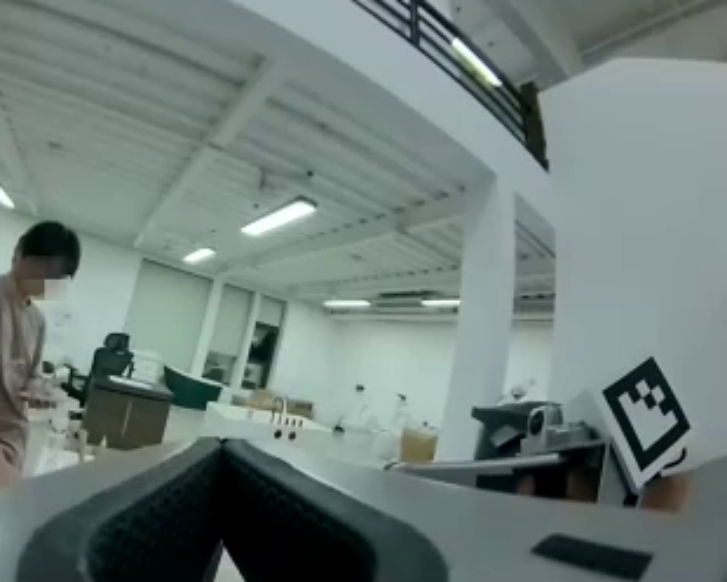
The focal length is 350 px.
Pixel (327, 411) or pixel (57, 76), farther from camera?
[A] pixel (57, 76) [B] pixel (327, 411)
B

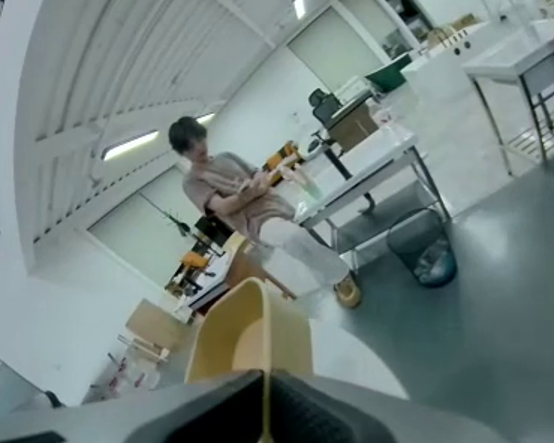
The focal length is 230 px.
Pixel (253, 195) or pixel (264, 62), farther from camera?
[A] pixel (253, 195) [B] pixel (264, 62)
B

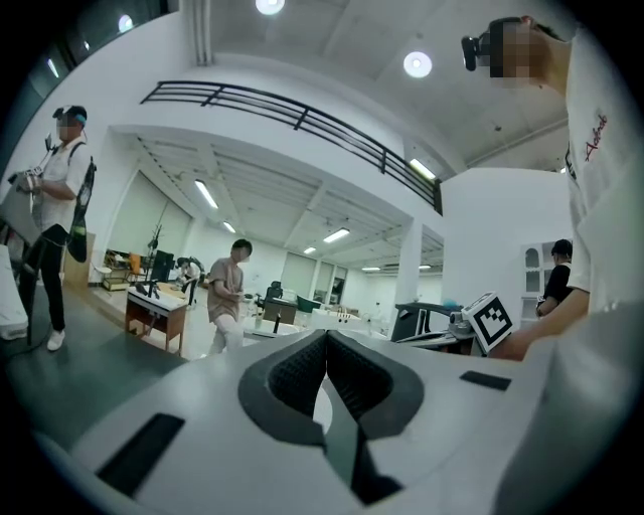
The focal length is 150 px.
Pixel (269, 179) or pixel (342, 322), farther from camera?
[A] pixel (342, 322) [B] pixel (269, 179)
A

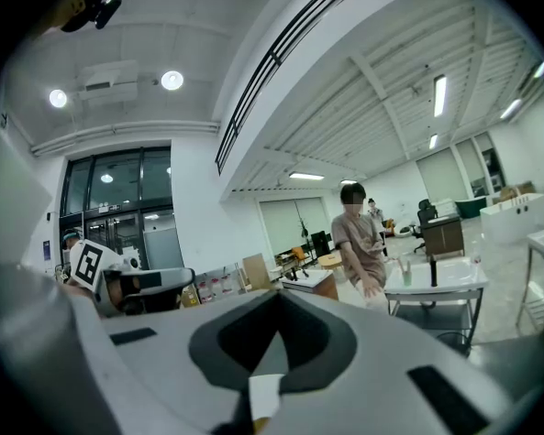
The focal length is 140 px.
Pixel (371, 160) or pixel (229, 178), farther from camera?
[A] pixel (229, 178) [B] pixel (371, 160)
B

